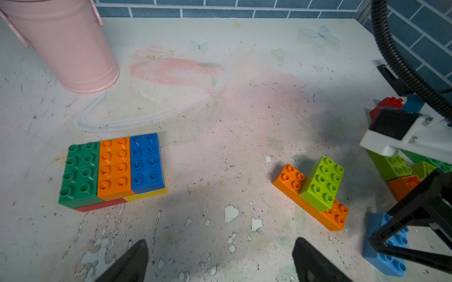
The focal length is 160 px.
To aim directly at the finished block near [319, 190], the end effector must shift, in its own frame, down.
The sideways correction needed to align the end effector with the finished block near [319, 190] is 11.9 centimetres to the right.
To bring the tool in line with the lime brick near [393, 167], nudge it right.
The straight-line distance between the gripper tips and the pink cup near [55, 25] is 28.8 centimetres.
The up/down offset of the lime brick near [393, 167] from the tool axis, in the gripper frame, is 4.7 centimetres down.
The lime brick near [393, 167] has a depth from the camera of 25.0 centimetres.
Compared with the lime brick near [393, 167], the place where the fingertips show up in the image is lower.
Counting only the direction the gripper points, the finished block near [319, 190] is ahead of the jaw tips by 8.8 centimetres.
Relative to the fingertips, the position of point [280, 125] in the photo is higher.
